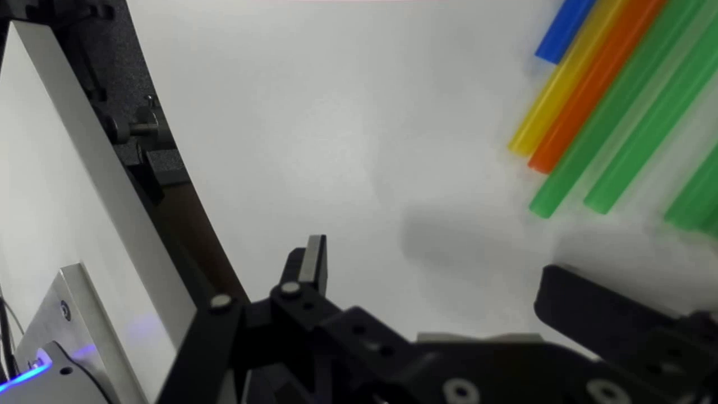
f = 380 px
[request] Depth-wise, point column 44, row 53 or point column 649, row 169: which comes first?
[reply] point column 649, row 169
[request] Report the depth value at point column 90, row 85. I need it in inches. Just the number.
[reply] 70.5
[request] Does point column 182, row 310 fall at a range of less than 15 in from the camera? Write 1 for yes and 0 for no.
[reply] 1
